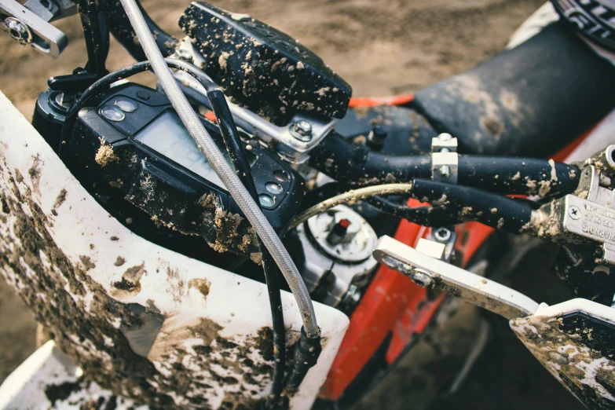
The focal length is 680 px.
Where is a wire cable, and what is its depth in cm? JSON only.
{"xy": [349, 199], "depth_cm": 39.4}
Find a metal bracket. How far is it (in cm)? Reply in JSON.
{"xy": [453, 280], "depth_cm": 39.0}
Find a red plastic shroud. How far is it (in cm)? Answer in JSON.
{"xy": [397, 293], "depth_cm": 50.7}
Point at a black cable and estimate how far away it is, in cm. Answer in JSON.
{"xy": [242, 173], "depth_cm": 34.9}
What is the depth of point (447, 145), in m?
0.426
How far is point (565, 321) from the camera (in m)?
0.376
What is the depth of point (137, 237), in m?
0.381
